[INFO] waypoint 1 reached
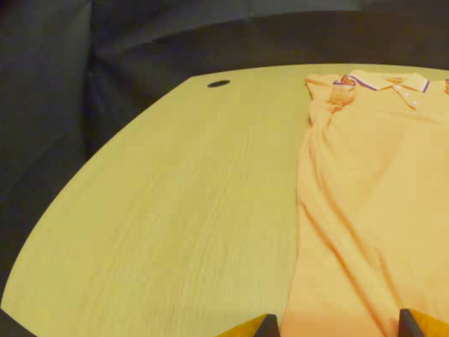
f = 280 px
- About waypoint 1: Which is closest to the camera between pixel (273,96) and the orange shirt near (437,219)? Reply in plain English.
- Going with the orange shirt near (437,219).
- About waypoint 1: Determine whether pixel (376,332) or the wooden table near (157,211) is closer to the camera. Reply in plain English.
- Pixel (376,332) sits closer.
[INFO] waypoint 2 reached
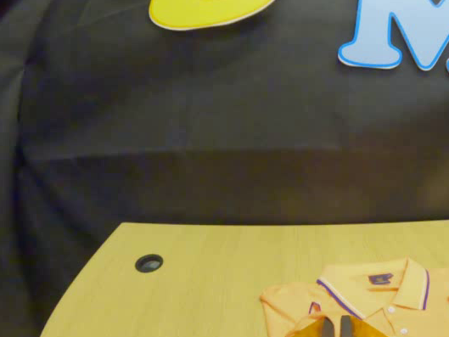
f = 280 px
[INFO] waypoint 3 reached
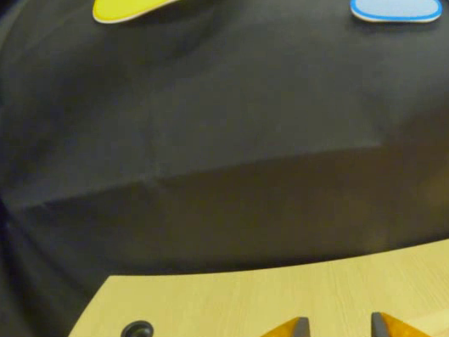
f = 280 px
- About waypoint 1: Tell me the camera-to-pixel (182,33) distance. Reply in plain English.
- About 0.776 meters from the camera.
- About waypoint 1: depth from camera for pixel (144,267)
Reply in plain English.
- The camera is 0.218 meters from pixel (144,267).
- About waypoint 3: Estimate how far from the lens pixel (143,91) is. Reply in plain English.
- Approximately 0.347 meters.
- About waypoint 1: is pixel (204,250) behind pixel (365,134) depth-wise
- nope
